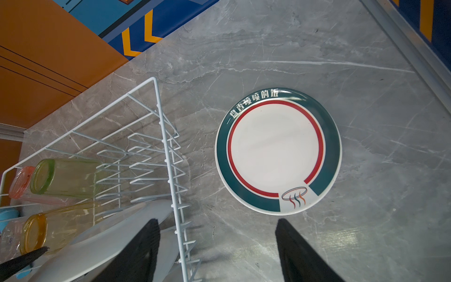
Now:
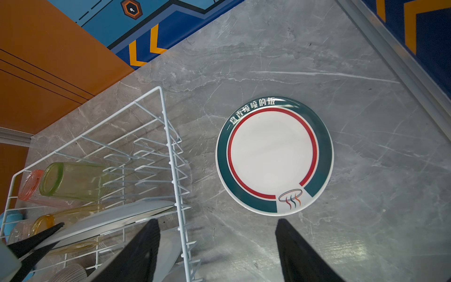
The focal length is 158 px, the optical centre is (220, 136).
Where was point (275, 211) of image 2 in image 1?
[278, 210]
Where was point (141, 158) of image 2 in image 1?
[136, 154]
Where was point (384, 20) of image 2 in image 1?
[397, 4]
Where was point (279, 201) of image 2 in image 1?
[282, 199]
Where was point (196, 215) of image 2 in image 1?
[195, 212]
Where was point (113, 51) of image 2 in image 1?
[105, 40]
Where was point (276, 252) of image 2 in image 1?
[277, 252]
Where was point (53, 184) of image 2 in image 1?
[44, 182]
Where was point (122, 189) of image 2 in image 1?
[118, 186]
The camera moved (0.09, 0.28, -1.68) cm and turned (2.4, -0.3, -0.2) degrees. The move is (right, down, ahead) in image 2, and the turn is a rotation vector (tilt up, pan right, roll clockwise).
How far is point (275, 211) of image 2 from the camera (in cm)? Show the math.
In image 1: (278, 210)
Lens distortion: small, but non-square pixels can throw off triangulation
Depth by eye ~ 22.7 cm
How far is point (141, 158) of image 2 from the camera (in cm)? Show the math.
In image 1: (136, 154)
Lens distortion: small
With the camera's turn undone = (136, 154) rotated by (-2.4, 0.3, 0.2) degrees = (137, 160)
Parallax in x = 137 - 141 = -4 px, too small to triangulate
Depth by eye ~ 39.1 cm
